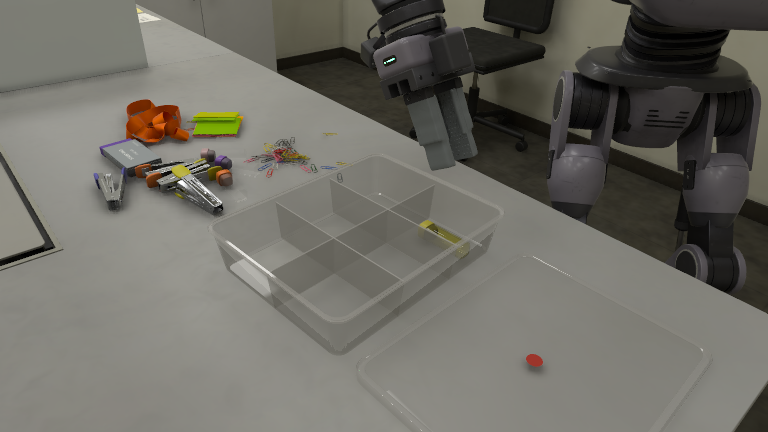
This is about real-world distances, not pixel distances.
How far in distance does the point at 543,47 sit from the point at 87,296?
2334 mm

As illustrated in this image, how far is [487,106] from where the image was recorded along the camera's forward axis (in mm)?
2994

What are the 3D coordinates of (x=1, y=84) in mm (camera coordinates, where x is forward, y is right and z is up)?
(1011, -724, 249)

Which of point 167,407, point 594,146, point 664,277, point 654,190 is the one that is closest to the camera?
point 167,407

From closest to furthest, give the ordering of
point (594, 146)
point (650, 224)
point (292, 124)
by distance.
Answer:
point (292, 124) → point (594, 146) → point (650, 224)

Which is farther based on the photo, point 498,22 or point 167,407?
point 498,22

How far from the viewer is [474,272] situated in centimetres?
60.0

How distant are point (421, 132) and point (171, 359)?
323mm

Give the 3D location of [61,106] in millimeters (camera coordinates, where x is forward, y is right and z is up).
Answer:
(969, -585, 199)

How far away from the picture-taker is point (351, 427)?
0.427 m

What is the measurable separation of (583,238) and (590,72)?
0.569 m

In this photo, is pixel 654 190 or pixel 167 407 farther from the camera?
pixel 654 190

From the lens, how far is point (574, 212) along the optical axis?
1150 mm

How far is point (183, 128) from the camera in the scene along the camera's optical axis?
35.63 inches

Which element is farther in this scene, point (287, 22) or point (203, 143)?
point (287, 22)

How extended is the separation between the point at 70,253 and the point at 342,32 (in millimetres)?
3444

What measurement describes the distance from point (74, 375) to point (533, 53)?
7.654 feet

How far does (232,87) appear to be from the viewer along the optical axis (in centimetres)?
108.2

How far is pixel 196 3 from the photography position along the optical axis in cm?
261.2

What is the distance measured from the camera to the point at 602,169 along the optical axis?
1133 millimetres

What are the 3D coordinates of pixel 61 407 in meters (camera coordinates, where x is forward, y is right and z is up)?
(0.434, -0.262, -0.156)

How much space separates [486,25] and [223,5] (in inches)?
53.68

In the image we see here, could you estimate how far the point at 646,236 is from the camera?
6.647 ft
